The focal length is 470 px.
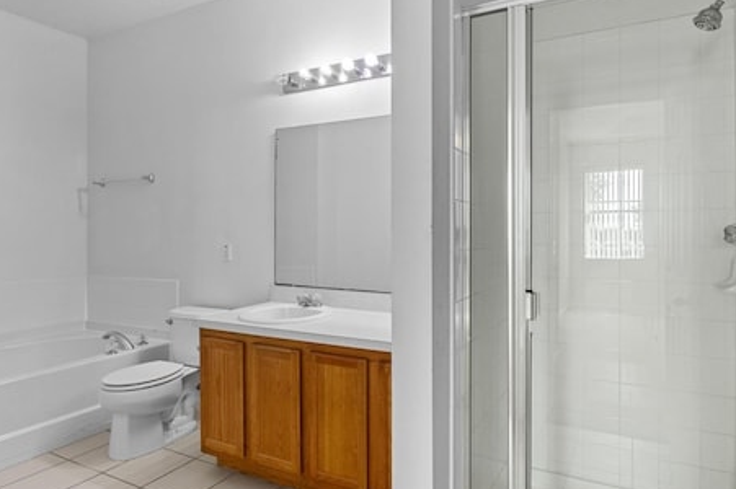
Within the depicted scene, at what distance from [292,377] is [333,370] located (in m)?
0.22

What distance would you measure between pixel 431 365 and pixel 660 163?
0.88 metres

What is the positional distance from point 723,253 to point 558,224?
45cm

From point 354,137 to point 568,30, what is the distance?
1.46m

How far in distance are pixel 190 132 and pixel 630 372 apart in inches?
119

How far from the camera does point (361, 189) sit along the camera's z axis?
8.61 feet

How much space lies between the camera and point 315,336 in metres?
2.08

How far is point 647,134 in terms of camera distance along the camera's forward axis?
1.31 metres

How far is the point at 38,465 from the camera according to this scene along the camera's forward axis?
269cm

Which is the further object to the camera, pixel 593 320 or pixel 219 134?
pixel 219 134

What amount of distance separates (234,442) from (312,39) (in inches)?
87.6

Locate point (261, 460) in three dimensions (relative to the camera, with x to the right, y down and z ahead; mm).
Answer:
(-481, 1000, 2270)

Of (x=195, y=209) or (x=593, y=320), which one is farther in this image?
(x=195, y=209)

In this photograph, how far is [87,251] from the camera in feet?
13.2

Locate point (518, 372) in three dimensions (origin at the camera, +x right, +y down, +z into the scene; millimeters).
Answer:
(481, 406, 1475)

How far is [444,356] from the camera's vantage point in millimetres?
1401

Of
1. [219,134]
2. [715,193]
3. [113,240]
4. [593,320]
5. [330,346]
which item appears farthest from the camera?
[113,240]

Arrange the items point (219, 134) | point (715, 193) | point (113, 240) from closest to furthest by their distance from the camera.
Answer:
point (715, 193) → point (219, 134) → point (113, 240)

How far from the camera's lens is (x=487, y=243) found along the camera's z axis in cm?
146

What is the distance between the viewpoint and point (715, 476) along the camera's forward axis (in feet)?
4.20

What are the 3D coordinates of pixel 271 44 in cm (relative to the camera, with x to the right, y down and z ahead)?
(-58, -124, 296)

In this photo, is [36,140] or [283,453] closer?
[283,453]

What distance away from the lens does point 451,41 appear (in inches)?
54.5
